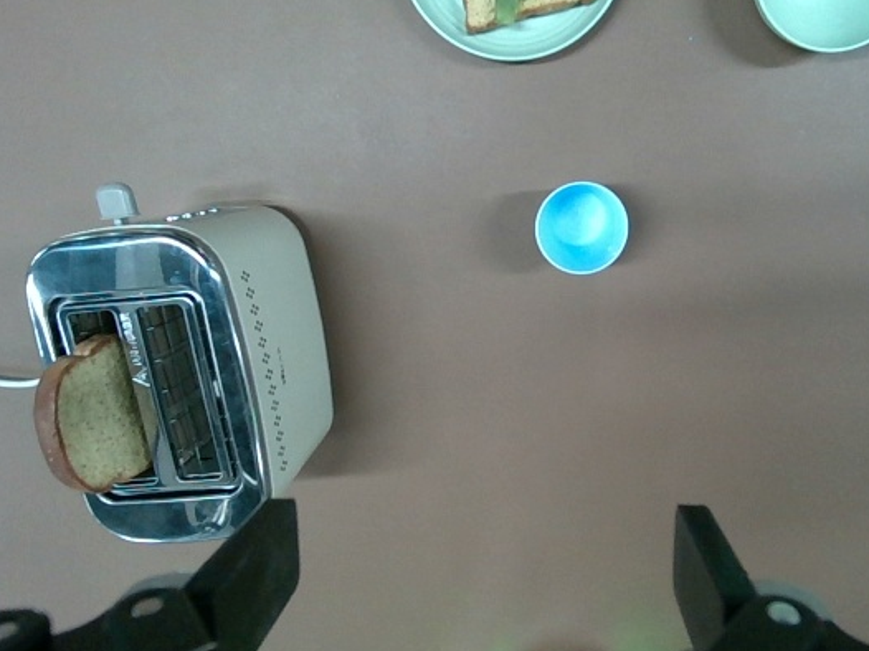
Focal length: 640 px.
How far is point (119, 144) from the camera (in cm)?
60.8
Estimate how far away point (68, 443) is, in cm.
43.6
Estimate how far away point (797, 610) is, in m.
0.104
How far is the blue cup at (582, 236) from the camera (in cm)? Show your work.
Real size ≈ 8.2 cm
Endpoints: (582, 182), (582, 273)
Apparent size = 273 - 182 = 91 px
Distance = focal length * real size / apparent size = 640 * 8.2 / 91 = 57.7 cm
